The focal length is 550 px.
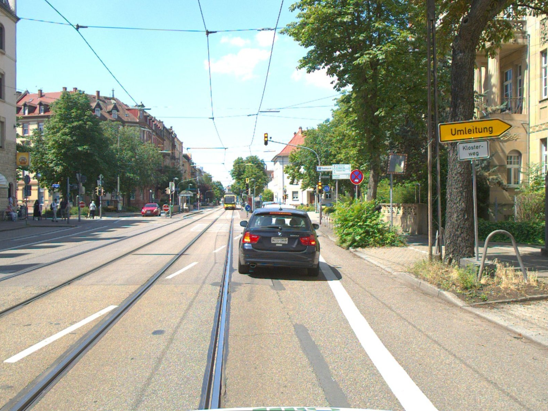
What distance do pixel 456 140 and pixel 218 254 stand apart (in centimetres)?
824

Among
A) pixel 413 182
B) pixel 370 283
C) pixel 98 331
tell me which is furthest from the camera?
pixel 413 182

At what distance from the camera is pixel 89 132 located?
63.8 meters

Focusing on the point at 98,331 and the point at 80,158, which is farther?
the point at 80,158

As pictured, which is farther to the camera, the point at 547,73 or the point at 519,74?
the point at 519,74

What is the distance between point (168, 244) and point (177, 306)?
12.7m

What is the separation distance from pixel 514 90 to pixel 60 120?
162 ft

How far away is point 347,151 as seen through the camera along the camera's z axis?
48827 mm

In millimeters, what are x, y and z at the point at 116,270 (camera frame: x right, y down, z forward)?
(-3673, 1431, 12854)

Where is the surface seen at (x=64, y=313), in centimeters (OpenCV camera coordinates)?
(-292, 143, 769)

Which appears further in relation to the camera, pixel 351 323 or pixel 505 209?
pixel 505 209

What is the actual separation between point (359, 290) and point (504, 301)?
2.49 m

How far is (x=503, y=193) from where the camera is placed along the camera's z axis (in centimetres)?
2783

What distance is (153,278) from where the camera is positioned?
1140cm

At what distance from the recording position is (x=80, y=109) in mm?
61934

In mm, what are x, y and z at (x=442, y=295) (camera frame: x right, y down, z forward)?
(3070, 1555, 10142)

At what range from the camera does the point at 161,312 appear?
7.80 metres

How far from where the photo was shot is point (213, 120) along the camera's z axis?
27635mm

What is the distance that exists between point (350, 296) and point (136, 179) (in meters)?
71.9

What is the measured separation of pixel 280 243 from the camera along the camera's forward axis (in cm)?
1133

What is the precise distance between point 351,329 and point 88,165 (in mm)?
59157

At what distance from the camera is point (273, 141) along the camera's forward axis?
41.6 m

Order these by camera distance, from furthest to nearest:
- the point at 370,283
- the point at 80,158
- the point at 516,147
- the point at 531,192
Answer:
the point at 80,158
the point at 516,147
the point at 531,192
the point at 370,283
